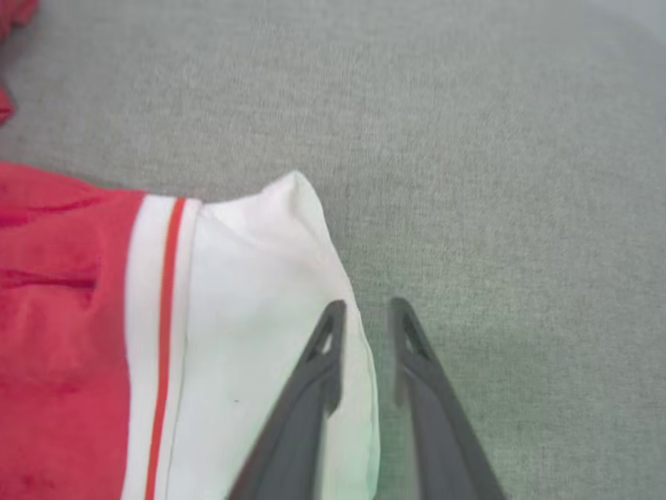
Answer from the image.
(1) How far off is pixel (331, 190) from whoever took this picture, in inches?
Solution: around 6.7 inches
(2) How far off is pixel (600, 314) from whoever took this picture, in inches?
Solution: around 6.5 inches
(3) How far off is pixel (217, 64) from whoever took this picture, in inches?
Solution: around 7.5 inches
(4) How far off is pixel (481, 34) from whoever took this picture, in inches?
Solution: around 8.6 inches
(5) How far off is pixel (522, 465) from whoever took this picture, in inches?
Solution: around 5.6 inches
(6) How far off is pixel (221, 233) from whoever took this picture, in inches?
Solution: around 5.6 inches
